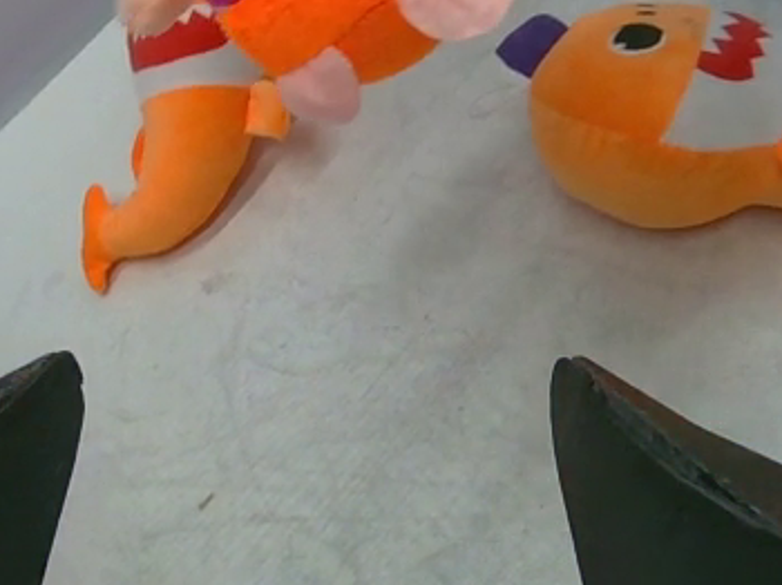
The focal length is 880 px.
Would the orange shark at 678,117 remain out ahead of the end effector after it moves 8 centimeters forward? yep
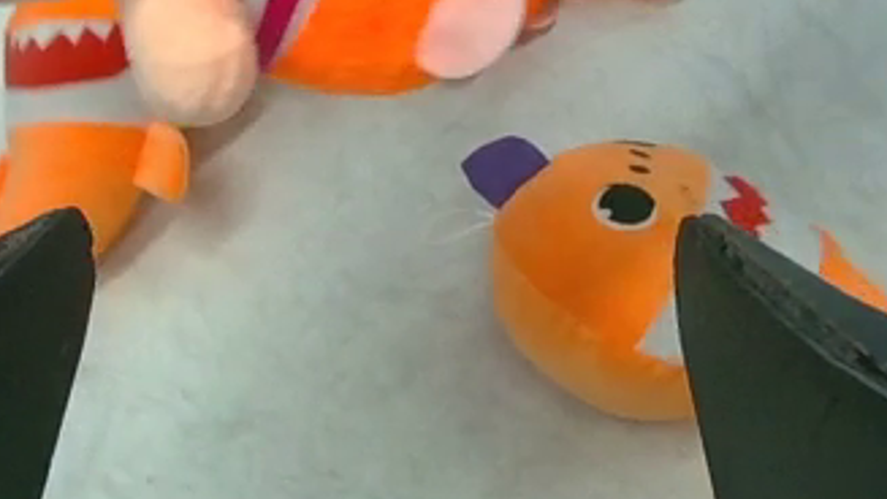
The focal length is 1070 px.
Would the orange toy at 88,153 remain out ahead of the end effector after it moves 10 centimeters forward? yep
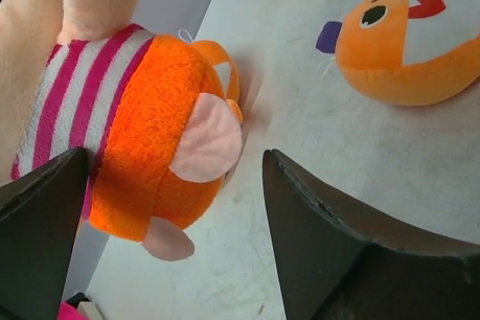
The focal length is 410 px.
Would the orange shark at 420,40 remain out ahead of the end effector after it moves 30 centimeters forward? nope
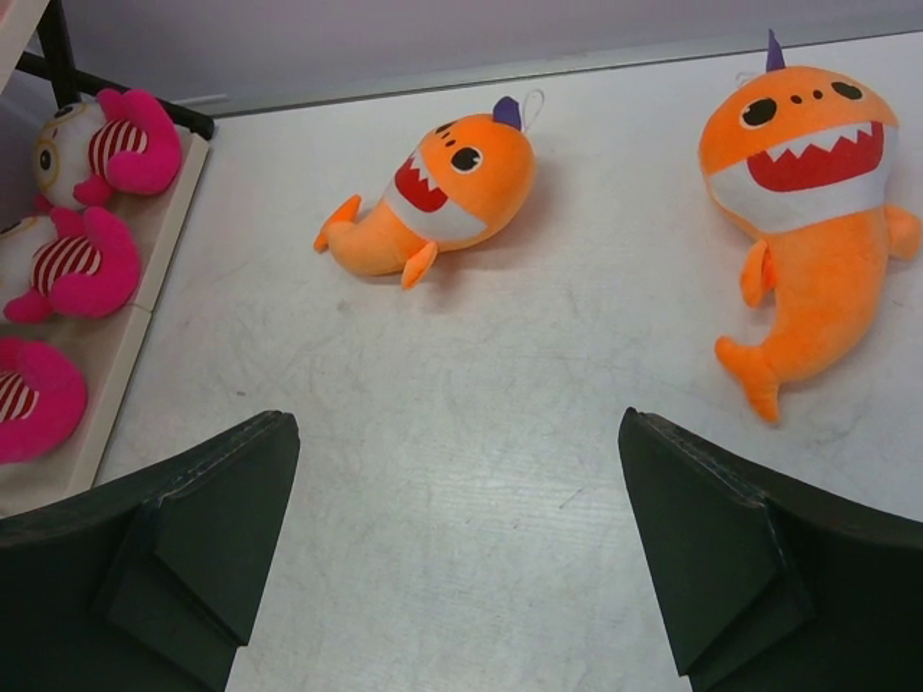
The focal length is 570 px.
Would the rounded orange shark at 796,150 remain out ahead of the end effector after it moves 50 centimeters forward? nope
